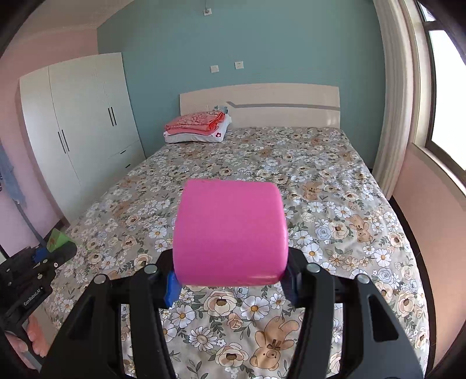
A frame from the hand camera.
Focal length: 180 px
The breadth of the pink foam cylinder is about 55 millimeters.
